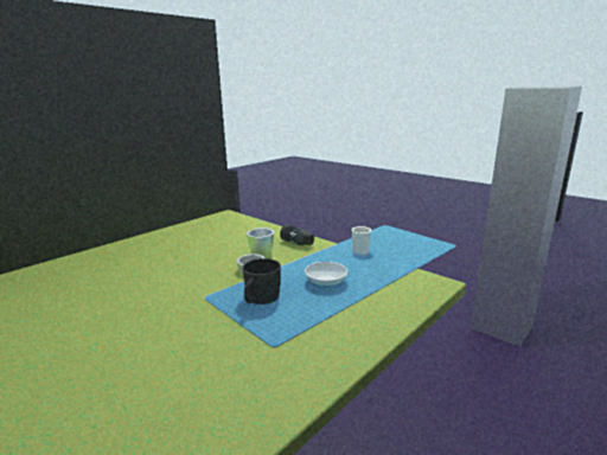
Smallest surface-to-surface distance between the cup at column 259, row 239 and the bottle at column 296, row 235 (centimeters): 5.1
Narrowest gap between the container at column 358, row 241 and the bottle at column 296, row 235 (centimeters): 9.7
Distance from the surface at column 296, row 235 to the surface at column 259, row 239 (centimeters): 11.3
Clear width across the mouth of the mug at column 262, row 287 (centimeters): 6.7
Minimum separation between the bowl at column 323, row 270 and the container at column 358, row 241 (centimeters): 11.6
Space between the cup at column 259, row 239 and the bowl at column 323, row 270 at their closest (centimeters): 14.3
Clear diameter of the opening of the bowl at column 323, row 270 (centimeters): 8.4
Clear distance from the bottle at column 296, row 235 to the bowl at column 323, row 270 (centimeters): 13.8
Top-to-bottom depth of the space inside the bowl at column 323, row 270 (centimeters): 2.3
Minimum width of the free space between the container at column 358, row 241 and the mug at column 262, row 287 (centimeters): 24.6
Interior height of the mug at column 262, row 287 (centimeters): 5.8
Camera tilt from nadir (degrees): 70
